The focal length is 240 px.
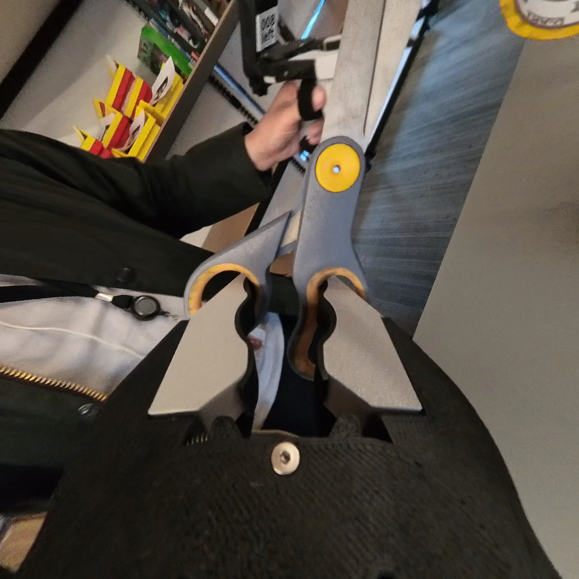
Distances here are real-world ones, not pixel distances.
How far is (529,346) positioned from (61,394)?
1.592ft

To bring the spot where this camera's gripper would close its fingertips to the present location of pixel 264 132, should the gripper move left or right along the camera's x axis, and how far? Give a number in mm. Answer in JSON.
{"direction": "left", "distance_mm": 33}

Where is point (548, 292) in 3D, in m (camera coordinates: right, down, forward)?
(0.312, 0.003, 0.292)

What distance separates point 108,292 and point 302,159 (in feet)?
7.34

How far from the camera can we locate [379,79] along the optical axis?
0.08 metres

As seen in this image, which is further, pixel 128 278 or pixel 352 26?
pixel 128 278

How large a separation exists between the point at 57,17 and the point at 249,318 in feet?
6.75

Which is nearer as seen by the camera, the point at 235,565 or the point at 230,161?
the point at 235,565

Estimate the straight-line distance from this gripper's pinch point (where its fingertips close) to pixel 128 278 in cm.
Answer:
21.2

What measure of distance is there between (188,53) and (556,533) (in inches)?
78.22

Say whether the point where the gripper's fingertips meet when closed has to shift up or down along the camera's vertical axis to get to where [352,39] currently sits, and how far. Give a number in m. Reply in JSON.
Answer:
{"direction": "up", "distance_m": 0.068}

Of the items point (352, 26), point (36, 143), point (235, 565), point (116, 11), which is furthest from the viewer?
point (116, 11)

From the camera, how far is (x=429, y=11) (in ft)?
6.40

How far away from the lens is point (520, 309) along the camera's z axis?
1.002 feet

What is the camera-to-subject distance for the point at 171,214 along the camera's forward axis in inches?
16.04

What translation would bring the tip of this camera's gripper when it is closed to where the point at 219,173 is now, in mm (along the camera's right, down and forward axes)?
(-105, -164, 218)

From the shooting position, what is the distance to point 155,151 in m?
1.01

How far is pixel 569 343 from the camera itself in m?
0.27

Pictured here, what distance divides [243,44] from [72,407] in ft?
1.38

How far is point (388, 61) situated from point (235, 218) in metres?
1.46

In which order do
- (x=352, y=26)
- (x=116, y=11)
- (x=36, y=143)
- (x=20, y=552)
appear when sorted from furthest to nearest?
1. (x=116, y=11)
2. (x=36, y=143)
3. (x=20, y=552)
4. (x=352, y=26)

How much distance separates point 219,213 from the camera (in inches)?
16.54

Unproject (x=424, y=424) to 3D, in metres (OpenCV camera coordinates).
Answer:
(0.033, 0.033, 0.060)

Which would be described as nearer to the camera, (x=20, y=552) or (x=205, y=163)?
(x=20, y=552)

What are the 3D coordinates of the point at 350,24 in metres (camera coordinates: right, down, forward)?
(0.020, -0.087, 0.079)

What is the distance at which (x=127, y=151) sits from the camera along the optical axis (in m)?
1.15

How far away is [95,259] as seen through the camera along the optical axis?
0.847 ft
